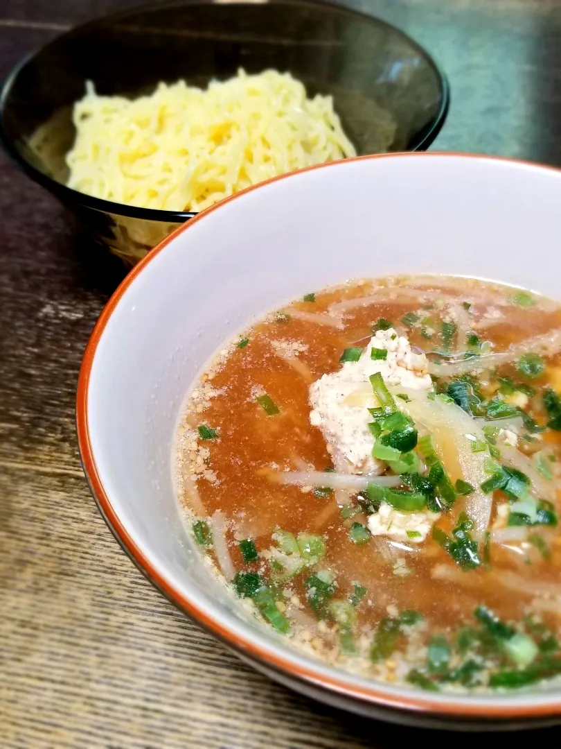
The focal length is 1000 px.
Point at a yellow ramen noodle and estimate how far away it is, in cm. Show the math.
Pixel: (199, 140)
Endpoints: (66, 158), (338, 122)
Size in pixels = sqrt((338 - 66)^2 + (158 - 122)^2) = 274 px
Physical size ≈ 12.2 cm
Distance = focal length * physical size / size in pixels = 1000 * 12.2 / 274 = 44.5 cm
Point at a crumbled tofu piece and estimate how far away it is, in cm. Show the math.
Pixel: (357, 397)
Endpoints: (327, 449), (404, 337)
Size in pixels = sqrt((404 - 327)^2 + (449 - 337)^2) = 136 px
Physical size ≈ 4.4 cm
Distance = focal length * physical size / size in pixels = 1000 * 4.4 / 136 = 32.4 cm
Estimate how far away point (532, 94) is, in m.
0.518
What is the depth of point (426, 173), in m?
0.353
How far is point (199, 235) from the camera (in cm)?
33.0
